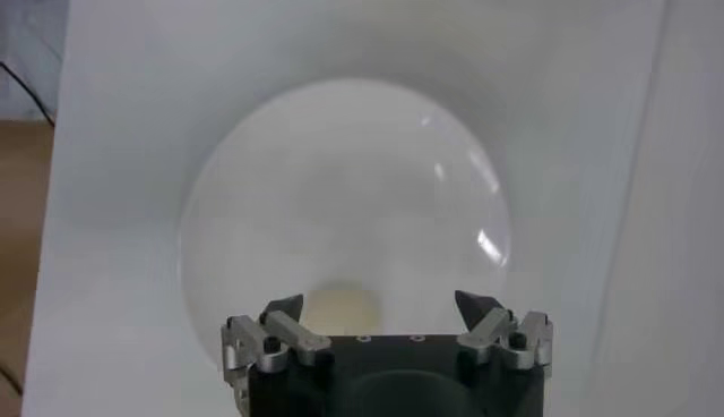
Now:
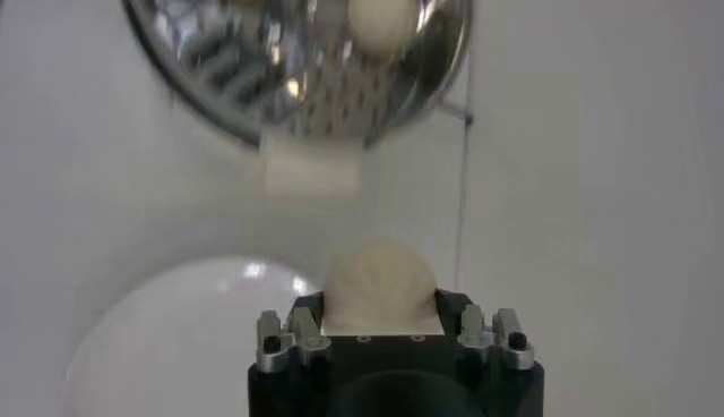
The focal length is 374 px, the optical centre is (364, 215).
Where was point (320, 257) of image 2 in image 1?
[478, 113]
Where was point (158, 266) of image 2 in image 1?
[288, 91]
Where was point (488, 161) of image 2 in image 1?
[700, 16]
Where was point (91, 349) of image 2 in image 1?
[212, 176]
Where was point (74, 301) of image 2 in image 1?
[191, 120]
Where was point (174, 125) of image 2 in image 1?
out of view
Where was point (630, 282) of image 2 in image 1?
out of view
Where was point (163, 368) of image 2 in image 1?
[289, 220]
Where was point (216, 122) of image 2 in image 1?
out of view
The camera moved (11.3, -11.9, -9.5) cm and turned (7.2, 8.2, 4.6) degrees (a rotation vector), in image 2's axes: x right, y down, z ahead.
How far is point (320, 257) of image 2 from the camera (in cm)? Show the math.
In image 1: (478, 113)
Lens distortion: small
Without the rotation = (478, 113) rotated by (-7.2, -8.2, -4.6) degrees = (413, 158)
Parallax in y = 158 - 257 = -99 px
Pixels from centre = 158 - 215 = -57 px
Depth = (focal length · move down - pixels from centre · move ahead) / parallax = (374 · (-11.9) - (-57) · (-9.5)) / (-99) = (-4450.6 - 541.5) / (-99) = -4992.1 / (-99) = 50.4 cm
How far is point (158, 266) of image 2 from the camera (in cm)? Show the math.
In image 1: (288, 91)
Lens distortion: small
Without the rotation = (288, 91) rotated by (-7.2, -8.2, -4.6) degrees = (226, 146)
Parallax in y = 146 - 266 = -120 px
Pixels from centre = 146 - 215 = -69 px
Depth = (focal length · move down - pixels from centre · move ahead) / parallax = (374 · (-11.9) - (-69) · (-9.5)) / (-120) = (-4450.6 - 655.5) / (-120) = -5106.1 / (-120) = 42.6 cm
